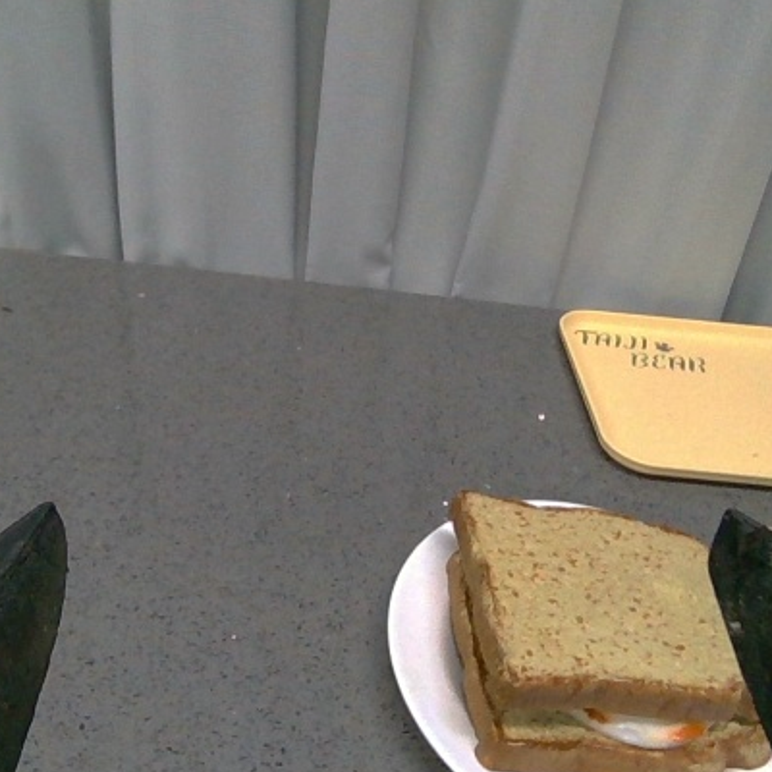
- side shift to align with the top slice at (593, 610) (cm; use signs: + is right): +11.2
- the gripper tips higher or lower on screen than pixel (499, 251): lower
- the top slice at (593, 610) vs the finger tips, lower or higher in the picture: lower
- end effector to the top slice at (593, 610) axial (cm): 16.1
